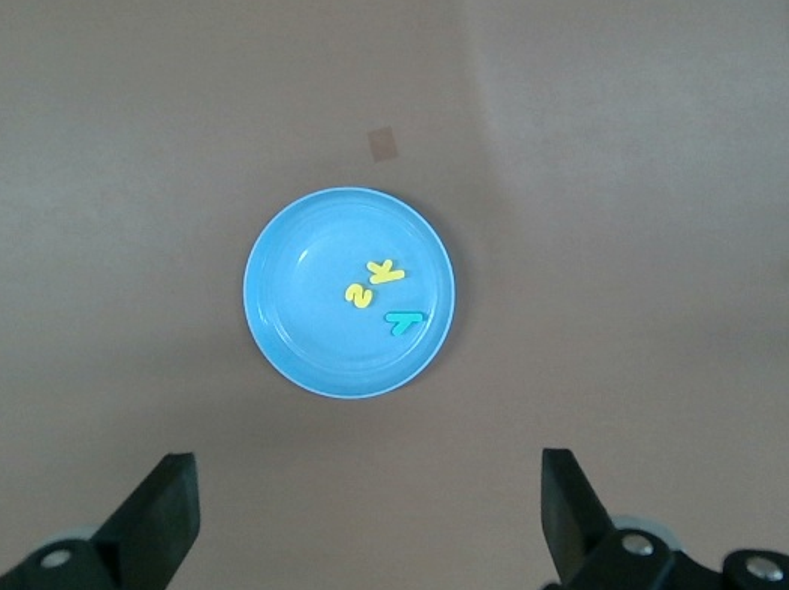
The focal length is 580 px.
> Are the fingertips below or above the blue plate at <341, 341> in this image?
Below
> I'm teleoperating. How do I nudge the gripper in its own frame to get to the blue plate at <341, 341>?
Left by 5.5 centimetres, down by 6.8 centimetres, forward by 39.4 centimetres
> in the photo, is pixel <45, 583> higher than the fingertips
No
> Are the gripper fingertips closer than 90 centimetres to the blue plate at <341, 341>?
Yes
